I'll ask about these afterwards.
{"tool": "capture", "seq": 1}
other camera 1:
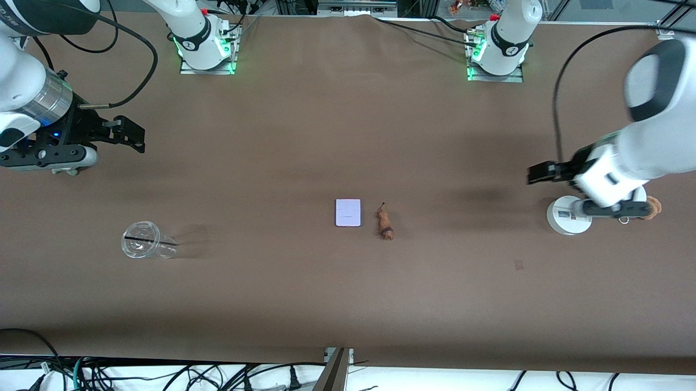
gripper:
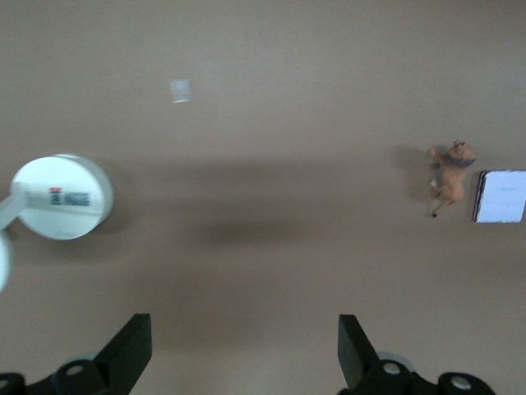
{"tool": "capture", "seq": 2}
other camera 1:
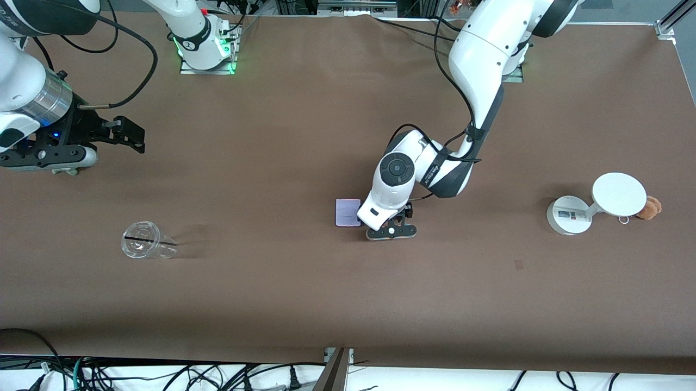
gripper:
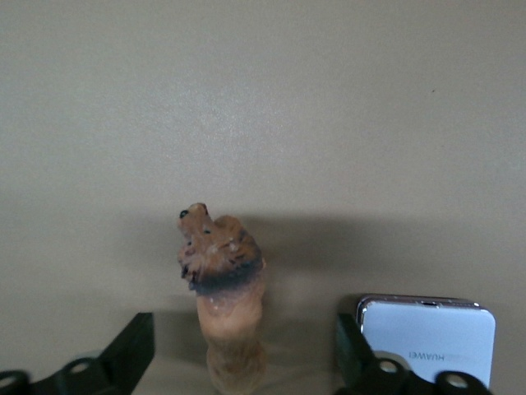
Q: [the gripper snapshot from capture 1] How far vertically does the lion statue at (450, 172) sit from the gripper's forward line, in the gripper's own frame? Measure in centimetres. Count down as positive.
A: -7.8
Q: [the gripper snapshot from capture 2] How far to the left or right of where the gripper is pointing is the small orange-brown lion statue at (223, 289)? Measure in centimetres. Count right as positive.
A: -0.6
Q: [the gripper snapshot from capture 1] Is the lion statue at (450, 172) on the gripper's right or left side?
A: right
